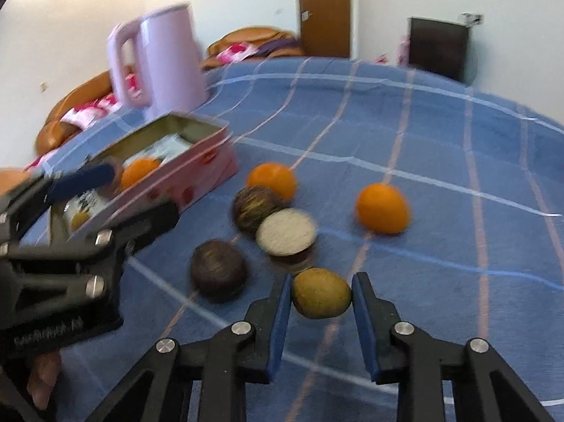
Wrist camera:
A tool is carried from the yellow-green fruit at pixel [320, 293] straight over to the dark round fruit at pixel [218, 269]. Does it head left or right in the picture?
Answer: Left
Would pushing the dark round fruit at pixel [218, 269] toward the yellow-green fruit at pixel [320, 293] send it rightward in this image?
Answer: Yes
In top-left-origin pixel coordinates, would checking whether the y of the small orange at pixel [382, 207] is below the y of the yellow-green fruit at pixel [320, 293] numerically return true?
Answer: Yes
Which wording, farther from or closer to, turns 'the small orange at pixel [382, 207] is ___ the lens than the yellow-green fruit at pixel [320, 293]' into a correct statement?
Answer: Farther from
